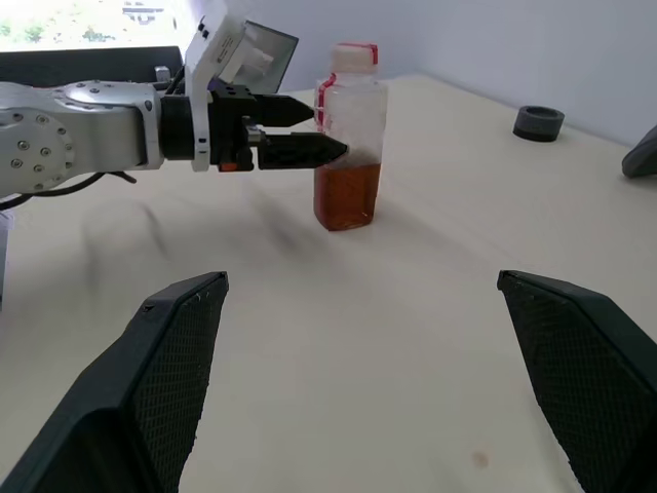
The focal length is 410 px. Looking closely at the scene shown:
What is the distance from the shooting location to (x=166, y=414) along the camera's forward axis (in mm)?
66

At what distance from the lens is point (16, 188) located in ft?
0.840

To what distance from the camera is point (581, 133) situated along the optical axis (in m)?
0.622

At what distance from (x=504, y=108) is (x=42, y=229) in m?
0.707

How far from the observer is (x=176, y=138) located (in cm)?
29.3

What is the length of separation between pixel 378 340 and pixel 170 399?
0.743ft

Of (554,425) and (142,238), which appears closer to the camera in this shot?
(554,425)

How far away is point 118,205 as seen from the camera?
41.3 centimetres

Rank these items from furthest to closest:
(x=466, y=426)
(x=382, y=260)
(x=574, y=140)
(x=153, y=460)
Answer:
(x=574, y=140) → (x=382, y=260) → (x=466, y=426) → (x=153, y=460)

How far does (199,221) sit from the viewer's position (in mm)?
394

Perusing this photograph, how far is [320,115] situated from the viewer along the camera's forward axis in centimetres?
33.1

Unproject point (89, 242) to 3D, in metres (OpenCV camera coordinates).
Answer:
(-0.212, -0.003, 0.365)

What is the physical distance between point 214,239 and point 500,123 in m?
0.507

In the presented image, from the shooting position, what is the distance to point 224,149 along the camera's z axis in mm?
309

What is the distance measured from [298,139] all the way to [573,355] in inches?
10.43

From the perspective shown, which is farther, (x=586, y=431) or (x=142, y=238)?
(x=142, y=238)

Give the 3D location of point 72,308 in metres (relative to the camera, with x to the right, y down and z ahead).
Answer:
(-0.189, 0.047, 0.303)

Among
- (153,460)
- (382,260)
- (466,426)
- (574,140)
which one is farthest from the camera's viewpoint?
(574,140)

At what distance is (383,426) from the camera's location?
0.232 meters

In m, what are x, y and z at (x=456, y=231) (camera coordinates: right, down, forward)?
(0.129, -0.015, 0.393)

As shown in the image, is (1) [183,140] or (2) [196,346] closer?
(2) [196,346]

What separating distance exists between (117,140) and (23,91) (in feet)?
0.203

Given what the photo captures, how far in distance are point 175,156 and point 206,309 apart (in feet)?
0.818
